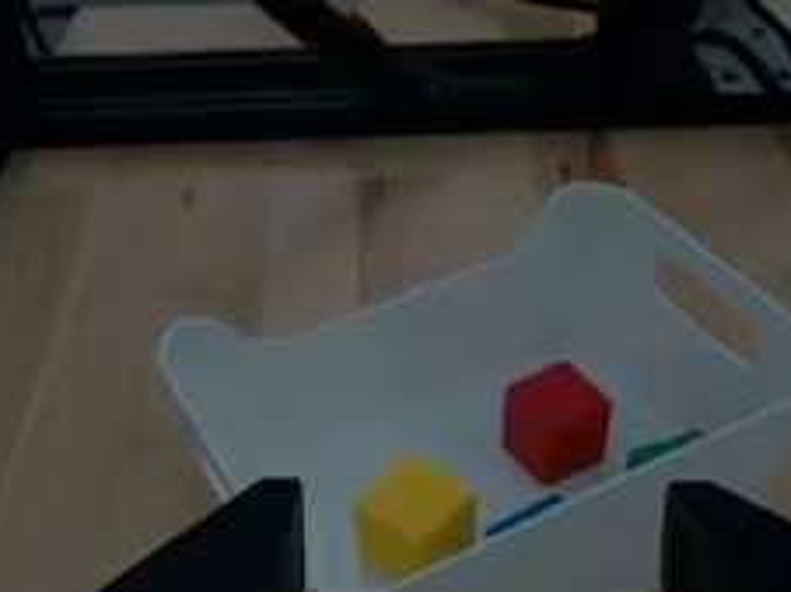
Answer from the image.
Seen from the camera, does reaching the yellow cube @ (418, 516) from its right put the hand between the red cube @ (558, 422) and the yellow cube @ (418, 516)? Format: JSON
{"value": "yes"}

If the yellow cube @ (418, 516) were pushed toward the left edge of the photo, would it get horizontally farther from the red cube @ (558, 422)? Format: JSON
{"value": "yes"}

